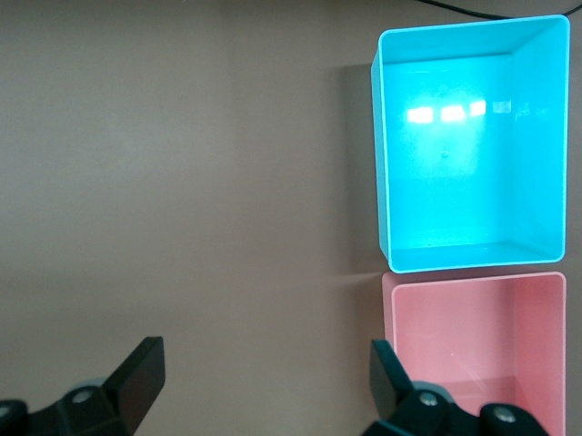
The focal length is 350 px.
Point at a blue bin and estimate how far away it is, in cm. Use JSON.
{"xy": [469, 97], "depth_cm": 55.3}
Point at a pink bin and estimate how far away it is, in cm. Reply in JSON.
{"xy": [484, 338], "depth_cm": 59.5}
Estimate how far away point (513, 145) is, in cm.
55.9
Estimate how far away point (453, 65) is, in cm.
54.8
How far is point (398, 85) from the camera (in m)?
0.553
